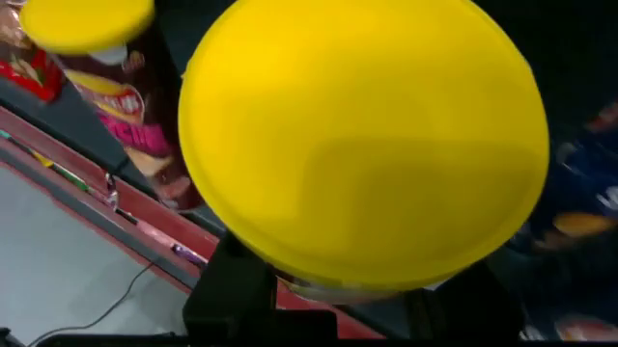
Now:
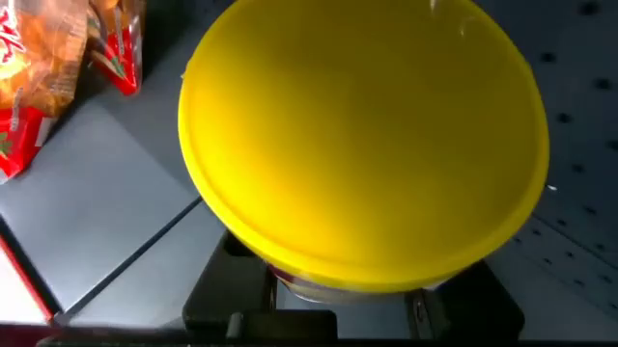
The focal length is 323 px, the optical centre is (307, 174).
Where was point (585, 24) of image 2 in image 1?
out of view
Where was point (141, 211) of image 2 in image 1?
hidden
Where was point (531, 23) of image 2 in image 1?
out of view
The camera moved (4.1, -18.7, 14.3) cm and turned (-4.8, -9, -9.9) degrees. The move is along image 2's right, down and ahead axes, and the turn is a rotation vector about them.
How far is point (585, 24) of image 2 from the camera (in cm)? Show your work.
Same point in image 1: out of view, so can't triangulate
Estimated depth ≈ 14.8 cm
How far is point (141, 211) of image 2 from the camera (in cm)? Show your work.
Same point in image 1: hidden, so can't triangulate
Estimated depth ≈ 30.6 cm
